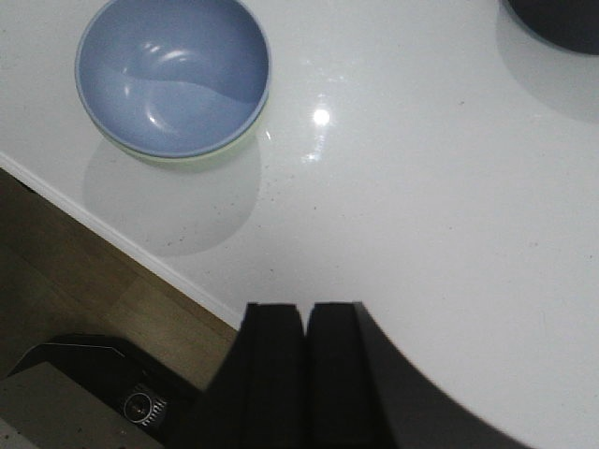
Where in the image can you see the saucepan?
(561, 14)

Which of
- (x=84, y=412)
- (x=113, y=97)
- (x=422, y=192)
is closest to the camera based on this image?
(x=113, y=97)

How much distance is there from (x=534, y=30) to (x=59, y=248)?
1.075 metres

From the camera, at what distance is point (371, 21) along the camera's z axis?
1.445ft

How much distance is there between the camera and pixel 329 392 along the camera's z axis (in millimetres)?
84

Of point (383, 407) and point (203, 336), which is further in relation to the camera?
point (203, 336)

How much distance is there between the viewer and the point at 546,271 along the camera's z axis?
0.361m

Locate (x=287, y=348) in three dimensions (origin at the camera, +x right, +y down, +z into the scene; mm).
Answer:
(-2, 27, 93)

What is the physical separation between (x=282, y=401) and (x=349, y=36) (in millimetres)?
408

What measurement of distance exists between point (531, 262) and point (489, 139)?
11.0cm

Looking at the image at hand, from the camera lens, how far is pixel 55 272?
1.096 meters

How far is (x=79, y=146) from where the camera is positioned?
1.234 ft

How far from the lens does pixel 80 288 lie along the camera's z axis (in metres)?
1.086

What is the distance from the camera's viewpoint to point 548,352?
0.340 meters

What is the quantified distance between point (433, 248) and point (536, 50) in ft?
0.759

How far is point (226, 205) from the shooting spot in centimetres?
36.5

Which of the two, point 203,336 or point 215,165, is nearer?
point 215,165

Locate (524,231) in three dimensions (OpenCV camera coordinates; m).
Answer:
(0.183, 0.014, 0.372)
